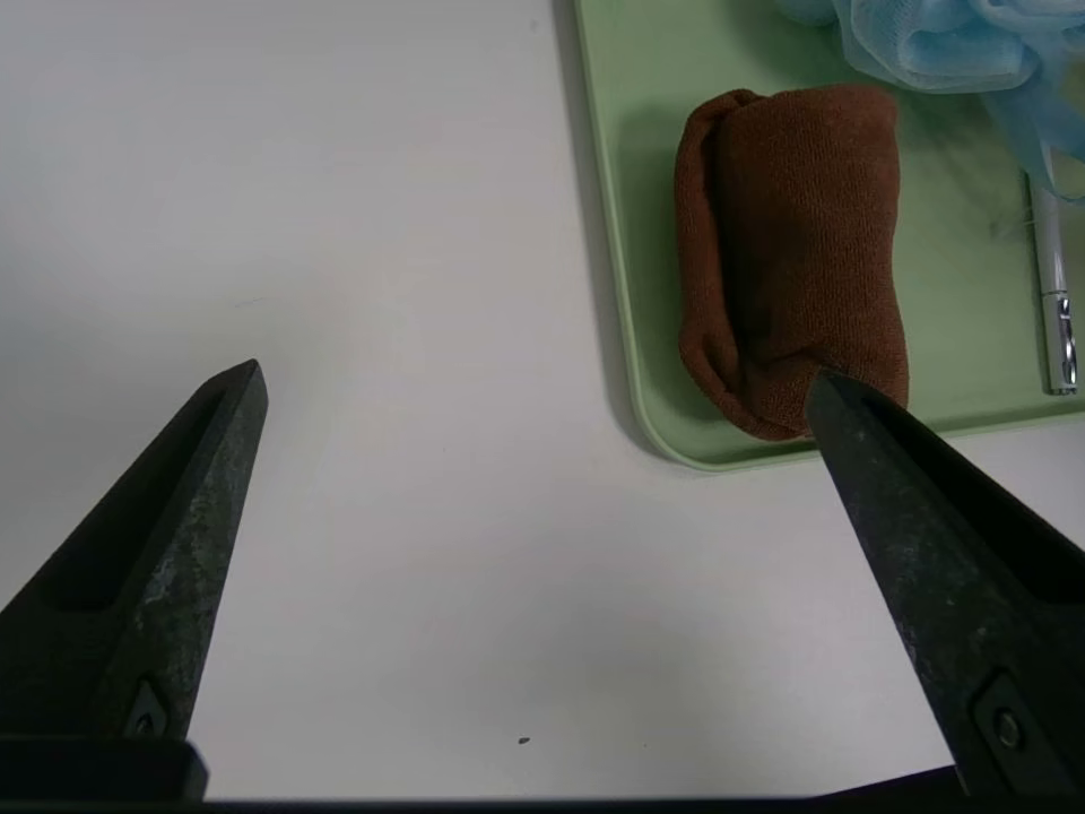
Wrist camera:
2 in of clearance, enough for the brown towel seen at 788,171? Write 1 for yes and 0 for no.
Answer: 0
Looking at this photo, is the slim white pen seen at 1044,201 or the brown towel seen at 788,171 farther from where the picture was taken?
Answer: I think the slim white pen.
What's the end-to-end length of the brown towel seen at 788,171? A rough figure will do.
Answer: around 5 in
